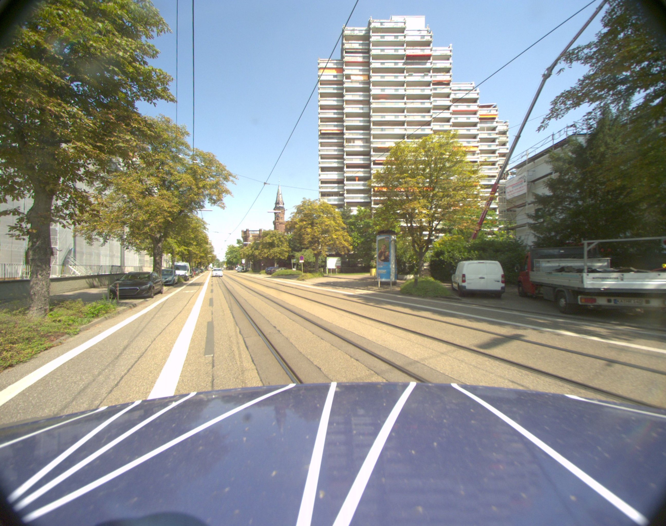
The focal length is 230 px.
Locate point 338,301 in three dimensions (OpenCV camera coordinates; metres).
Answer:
(0.17, 1.68, 10.96)

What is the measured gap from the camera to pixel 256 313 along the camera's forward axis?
8385 mm

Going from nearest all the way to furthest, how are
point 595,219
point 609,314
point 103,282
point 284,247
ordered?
point 609,314
point 595,219
point 103,282
point 284,247

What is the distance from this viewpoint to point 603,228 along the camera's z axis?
35.1 ft

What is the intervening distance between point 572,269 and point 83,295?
76.8ft

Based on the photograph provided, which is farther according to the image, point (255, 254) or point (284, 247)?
point (255, 254)

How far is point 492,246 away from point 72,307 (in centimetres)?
2394

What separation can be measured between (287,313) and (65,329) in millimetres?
5723

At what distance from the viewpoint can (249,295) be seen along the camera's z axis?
1365cm

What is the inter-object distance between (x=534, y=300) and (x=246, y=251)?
2936 inches

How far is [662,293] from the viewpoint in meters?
5.67

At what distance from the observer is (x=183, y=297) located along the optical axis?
44.4ft

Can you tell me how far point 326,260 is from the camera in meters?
48.8

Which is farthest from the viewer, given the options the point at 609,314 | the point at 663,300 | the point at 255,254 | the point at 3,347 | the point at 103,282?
the point at 255,254

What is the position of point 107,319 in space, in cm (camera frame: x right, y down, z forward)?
(-746, 178, 769)

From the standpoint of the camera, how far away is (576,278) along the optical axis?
6475mm

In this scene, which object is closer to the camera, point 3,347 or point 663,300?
point 3,347

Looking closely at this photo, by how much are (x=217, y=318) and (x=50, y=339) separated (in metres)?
3.53

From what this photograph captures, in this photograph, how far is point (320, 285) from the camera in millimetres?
20387

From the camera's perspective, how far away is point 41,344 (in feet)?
16.7

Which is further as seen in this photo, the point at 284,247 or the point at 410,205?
the point at 284,247

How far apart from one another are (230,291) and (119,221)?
7340 mm

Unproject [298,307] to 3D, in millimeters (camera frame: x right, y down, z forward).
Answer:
(-1443, 1695, 9530)
